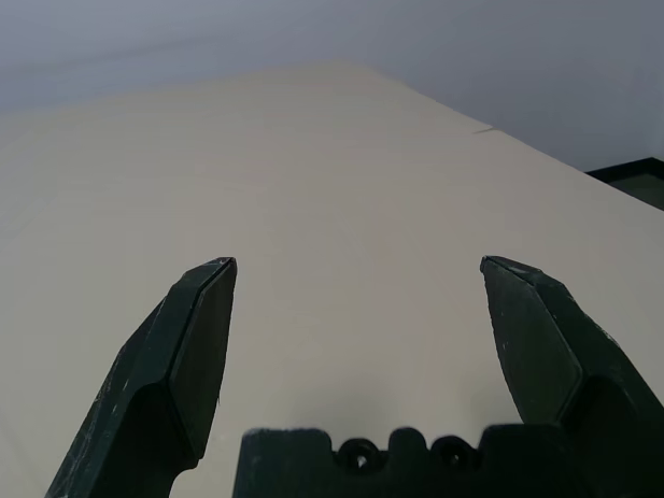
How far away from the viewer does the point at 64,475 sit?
0.06 meters

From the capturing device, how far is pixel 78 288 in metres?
0.28

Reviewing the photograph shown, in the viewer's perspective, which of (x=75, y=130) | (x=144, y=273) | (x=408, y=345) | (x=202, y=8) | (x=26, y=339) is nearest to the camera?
(x=408, y=345)

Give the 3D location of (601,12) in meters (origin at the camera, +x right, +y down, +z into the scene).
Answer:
(0.753, -0.663, 1.185)

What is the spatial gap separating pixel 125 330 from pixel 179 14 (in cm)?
68.5

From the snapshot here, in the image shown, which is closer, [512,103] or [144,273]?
[144,273]

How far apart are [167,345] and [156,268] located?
229 millimetres

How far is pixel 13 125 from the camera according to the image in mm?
675

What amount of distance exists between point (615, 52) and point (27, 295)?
1.59 meters

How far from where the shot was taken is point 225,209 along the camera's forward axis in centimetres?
35.4

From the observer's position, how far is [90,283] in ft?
0.94

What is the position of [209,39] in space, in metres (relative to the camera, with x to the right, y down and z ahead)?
(-0.224, -0.384, 0.767)

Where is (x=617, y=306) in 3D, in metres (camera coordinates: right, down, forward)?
(0.143, 0.029, 0.212)

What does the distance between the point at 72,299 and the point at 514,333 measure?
274 mm

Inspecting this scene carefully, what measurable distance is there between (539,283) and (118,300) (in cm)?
24.9

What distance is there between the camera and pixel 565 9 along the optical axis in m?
1.13

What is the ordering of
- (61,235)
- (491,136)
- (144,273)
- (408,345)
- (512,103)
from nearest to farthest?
1. (408,345)
2. (144,273)
3. (61,235)
4. (491,136)
5. (512,103)

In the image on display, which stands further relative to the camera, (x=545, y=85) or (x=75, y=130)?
(x=545, y=85)

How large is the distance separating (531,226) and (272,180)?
0.22 metres

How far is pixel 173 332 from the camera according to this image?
84mm

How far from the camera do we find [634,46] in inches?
51.22

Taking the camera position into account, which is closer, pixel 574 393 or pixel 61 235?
pixel 574 393

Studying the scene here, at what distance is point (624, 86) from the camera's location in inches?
54.18
